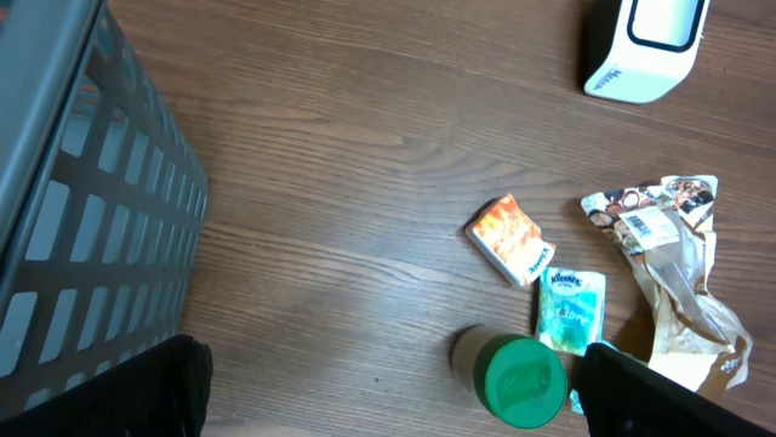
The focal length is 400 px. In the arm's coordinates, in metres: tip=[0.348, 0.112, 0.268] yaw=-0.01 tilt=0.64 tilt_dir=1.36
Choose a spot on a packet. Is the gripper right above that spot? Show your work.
Packet: pixel (572, 291)
Where the gripper would land: (343, 305)
Offset right in the picture ≈ 0.208 m
Offset up in the picture ≈ 0.013 m
Picture right, in the arm's axes = (cos(yaw), sin(yaw)) = (cos(-0.01), sin(-0.01)) = (1.000, -0.010)
Picture up, in the arm's axes = (-sin(yaw), cos(yaw)) = (0.010, 1.000)
Move = offset right · picture right + offset up · picture up = 0.208 · (1.000, -0.010) + 0.013 · (0.010, 1.000) = (0.208, 0.011) m
New position = tip + move = (0.348, 0.112) + (0.208, 0.011) = (0.556, 0.123) m
Distance to move = √(0.208² + 0.011²) = 0.208 m
Lined up (within 0.02 m)? 0.208 ≥ 0.02, so no
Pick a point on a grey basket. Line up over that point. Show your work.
Grey basket: pixel (103, 182)
Where the gripper would land: (343, 305)
Offset right in the picture ≈ -0.105 m
Offset up in the picture ≈ 0.057 m
Picture right, in the arm's axes = (cos(yaw), sin(yaw)) = (cos(-0.01), sin(-0.01)) = (1.000, -0.010)
Picture up, in the arm's axes = (-sin(yaw), cos(yaw)) = (0.010, 1.000)
Move = offset right · picture right + offset up · picture up = -0.105 · (1.000, -0.010) + 0.057 · (0.010, 1.000) = (-0.104, 0.058) m
New position = tip + move = (0.348, 0.112) + (-0.104, 0.058) = (0.244, 0.170) m
Distance to move = √((-0.104)² + 0.058²) = 0.119 m
Lined up before the move (within 0.02 m)? 0.119 ≥ 0.02, so no
